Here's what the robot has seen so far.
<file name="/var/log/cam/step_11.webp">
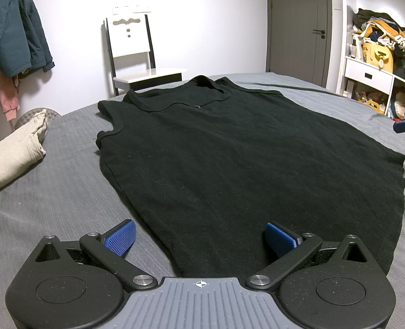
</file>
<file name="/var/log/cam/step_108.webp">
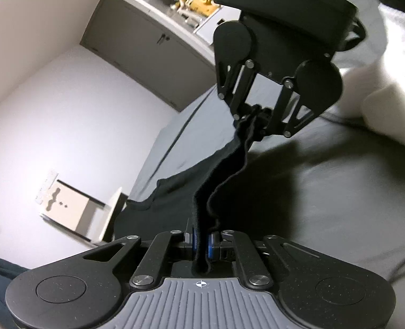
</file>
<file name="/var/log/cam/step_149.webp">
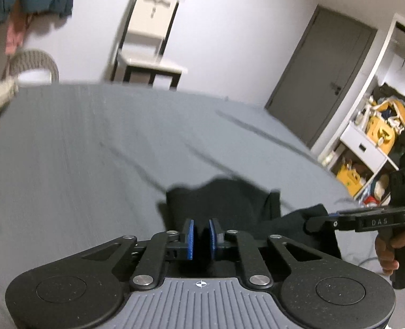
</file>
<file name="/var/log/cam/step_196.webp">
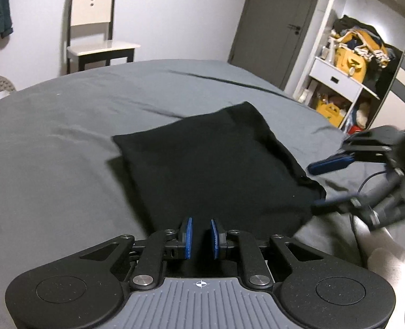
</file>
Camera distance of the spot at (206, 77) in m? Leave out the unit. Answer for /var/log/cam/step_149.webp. 1.798
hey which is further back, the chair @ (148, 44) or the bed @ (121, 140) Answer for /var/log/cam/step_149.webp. chair
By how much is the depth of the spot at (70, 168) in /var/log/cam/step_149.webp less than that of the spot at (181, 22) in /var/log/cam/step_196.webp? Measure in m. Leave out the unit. 1.354
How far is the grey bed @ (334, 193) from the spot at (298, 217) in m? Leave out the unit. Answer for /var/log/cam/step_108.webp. 0.044
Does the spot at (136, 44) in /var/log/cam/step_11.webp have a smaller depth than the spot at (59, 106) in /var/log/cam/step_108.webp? yes
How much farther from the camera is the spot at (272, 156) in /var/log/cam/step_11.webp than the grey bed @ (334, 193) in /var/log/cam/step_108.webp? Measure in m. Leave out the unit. 0.056
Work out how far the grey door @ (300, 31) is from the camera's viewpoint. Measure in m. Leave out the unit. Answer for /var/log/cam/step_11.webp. 1.732
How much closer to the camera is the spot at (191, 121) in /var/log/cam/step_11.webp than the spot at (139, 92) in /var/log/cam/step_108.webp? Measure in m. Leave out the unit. 2.067
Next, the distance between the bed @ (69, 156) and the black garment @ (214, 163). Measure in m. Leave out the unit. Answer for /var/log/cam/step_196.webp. 0.176
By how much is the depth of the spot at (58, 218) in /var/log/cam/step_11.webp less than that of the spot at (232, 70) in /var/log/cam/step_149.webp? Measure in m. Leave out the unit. 1.723
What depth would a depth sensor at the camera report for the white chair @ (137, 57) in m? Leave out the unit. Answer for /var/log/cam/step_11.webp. 1.339
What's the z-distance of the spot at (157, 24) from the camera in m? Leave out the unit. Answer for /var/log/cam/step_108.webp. 1.780
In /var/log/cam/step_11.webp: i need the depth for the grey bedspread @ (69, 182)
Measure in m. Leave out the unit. 0.196
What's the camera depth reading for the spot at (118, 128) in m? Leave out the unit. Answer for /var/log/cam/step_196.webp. 0.253
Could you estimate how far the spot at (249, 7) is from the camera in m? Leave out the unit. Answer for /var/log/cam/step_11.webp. 1.714
